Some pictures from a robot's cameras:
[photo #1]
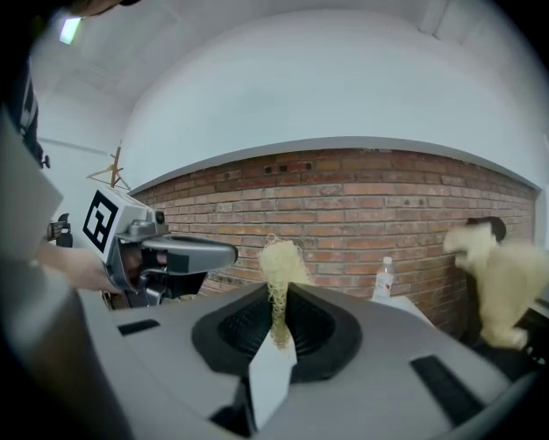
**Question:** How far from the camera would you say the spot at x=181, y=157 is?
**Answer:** 626 mm

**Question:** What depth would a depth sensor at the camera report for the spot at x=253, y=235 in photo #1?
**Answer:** 654 mm

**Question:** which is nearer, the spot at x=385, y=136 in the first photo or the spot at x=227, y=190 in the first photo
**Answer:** the spot at x=385, y=136 in the first photo

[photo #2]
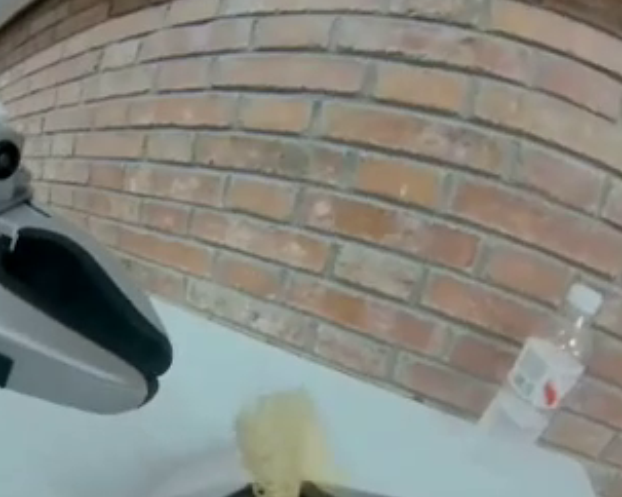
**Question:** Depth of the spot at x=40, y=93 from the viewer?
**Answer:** 638 mm

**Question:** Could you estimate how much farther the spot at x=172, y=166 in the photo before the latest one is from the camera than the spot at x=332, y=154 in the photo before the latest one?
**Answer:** 127 mm

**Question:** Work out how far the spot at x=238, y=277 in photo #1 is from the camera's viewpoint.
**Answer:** 686 mm

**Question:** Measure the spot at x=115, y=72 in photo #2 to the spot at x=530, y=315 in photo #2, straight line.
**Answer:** 791 mm

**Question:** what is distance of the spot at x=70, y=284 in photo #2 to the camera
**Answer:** 127 mm

